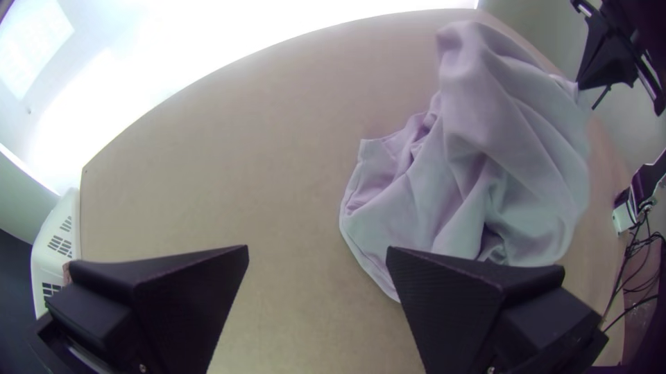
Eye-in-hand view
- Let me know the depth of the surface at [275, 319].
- 20 cm
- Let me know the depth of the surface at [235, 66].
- 37 cm
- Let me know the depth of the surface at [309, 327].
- 20 cm
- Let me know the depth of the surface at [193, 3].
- 37 cm
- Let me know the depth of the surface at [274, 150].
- 28 cm
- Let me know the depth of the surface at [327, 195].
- 25 cm
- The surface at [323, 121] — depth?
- 29 cm
